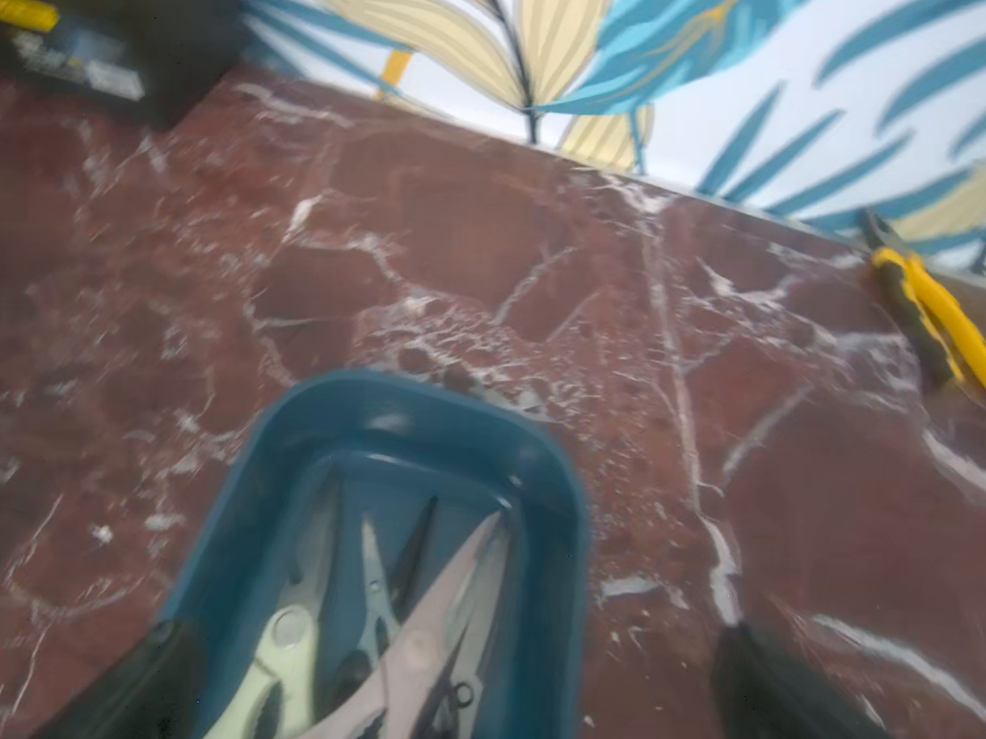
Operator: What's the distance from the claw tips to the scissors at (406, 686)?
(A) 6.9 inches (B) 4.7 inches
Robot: A
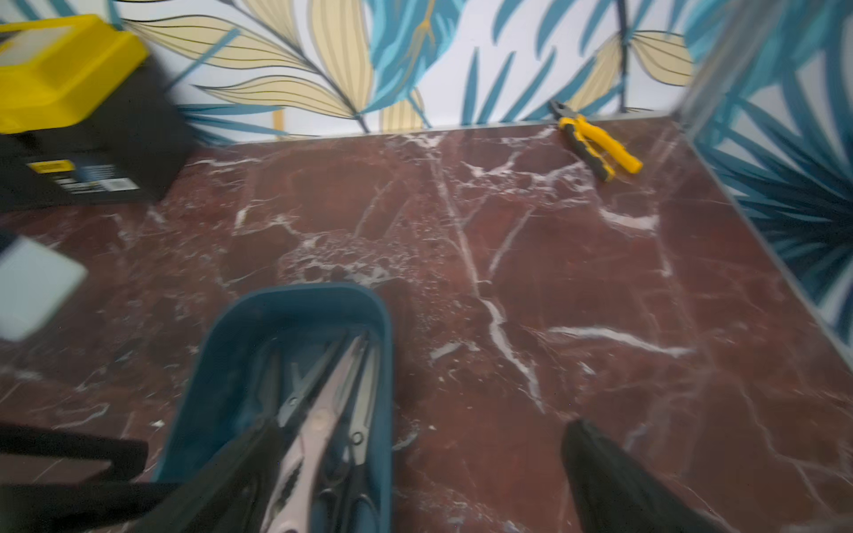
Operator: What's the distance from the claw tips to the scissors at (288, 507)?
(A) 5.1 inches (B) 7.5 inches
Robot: B
